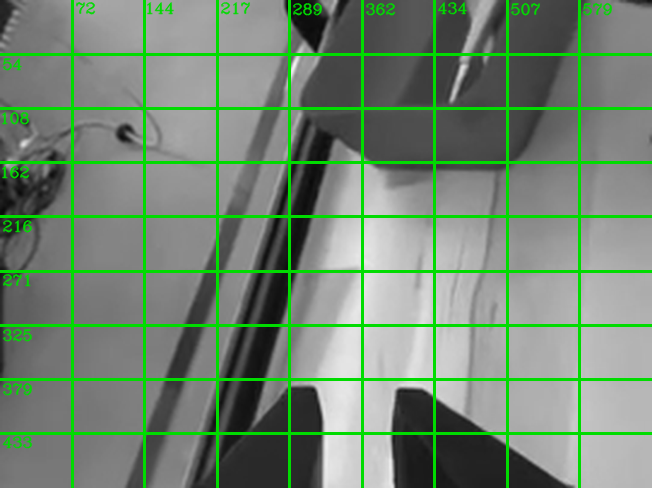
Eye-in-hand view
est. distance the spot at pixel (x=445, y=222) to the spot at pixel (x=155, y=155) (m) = 2.11
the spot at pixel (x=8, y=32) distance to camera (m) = 3.98
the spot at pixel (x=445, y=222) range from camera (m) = 0.44
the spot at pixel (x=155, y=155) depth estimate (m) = 2.45
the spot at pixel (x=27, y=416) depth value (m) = 2.11
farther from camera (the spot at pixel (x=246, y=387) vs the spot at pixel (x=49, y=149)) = spot at pixel (x=49, y=149)
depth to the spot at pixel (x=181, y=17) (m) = 2.86
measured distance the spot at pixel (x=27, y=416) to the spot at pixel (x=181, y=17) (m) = 1.54
